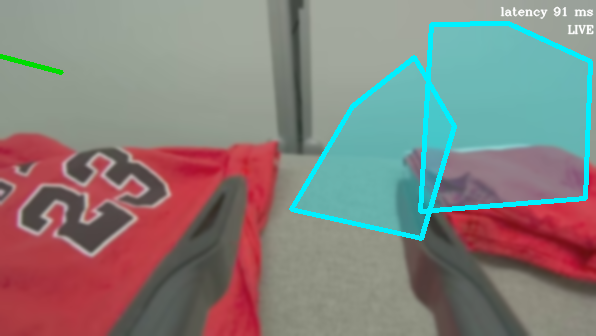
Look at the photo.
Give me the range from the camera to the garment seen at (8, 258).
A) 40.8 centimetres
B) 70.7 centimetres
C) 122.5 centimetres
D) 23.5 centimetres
D
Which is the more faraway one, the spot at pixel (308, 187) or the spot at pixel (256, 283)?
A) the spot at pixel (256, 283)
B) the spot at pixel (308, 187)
B
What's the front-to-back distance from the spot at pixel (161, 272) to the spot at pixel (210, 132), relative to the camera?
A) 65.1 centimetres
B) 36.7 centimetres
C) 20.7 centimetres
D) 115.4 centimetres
A
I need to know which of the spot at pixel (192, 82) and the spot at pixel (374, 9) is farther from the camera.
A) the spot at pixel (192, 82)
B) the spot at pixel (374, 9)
A
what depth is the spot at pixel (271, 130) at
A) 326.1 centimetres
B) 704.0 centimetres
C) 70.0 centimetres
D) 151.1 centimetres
C
